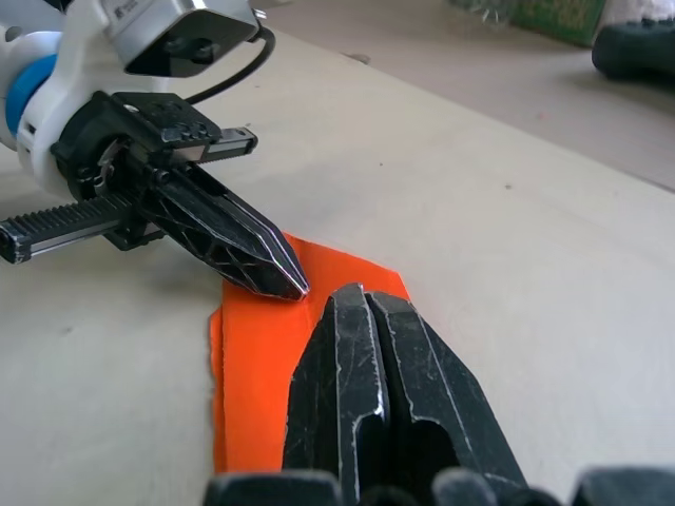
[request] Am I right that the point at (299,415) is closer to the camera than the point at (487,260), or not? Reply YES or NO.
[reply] YES
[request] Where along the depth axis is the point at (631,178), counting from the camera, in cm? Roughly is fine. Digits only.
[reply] 23
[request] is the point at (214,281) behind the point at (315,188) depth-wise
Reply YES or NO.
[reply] NO
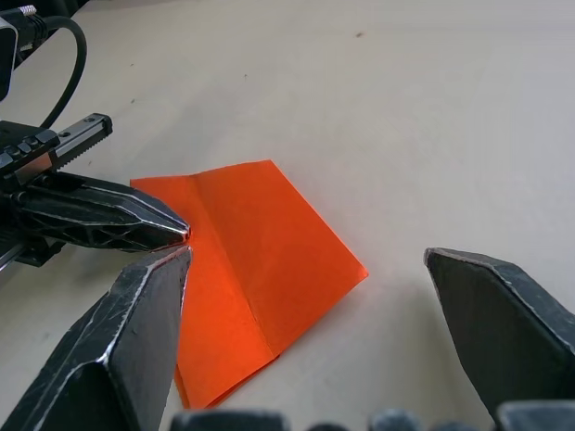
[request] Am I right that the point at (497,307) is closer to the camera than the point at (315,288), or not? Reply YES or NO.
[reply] YES
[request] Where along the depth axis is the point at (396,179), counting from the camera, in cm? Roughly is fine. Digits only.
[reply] 14
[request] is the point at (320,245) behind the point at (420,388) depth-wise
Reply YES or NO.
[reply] YES
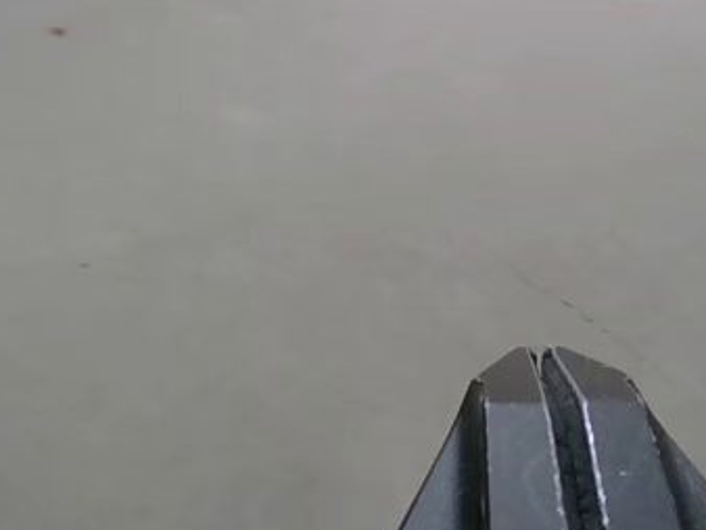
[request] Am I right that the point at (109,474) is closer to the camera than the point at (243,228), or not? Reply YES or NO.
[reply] YES
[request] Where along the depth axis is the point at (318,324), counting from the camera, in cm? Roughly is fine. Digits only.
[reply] 18
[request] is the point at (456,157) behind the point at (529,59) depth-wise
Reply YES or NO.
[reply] NO
